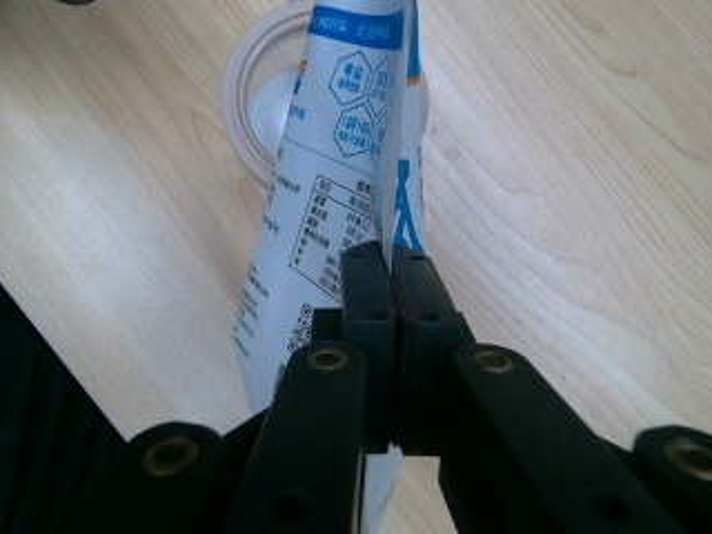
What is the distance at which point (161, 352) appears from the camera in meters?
0.262

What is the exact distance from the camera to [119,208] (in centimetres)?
26.3

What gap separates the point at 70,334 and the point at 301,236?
7.38 inches

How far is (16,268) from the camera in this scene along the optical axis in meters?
0.257

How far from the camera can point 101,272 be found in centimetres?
26.1

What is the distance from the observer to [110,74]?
0.868 ft

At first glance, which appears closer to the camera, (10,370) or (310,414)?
(310,414)

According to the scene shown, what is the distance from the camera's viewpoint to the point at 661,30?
0.967 ft

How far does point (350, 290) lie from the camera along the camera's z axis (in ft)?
0.298

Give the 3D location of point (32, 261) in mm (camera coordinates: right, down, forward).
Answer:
(-177, -3, 258)

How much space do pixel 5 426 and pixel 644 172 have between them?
0.402 m

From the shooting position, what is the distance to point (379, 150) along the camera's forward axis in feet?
0.428

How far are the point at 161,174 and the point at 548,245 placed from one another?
22.4cm

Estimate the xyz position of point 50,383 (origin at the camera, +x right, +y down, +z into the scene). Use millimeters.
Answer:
(-179, 68, 276)

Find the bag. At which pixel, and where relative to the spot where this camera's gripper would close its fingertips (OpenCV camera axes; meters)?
(339, 167), offset (-0.010, -0.034, 0.024)

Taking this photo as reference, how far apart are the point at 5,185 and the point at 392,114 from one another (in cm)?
24.5

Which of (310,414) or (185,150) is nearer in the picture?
(310,414)

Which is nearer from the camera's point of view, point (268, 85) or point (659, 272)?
point (268, 85)
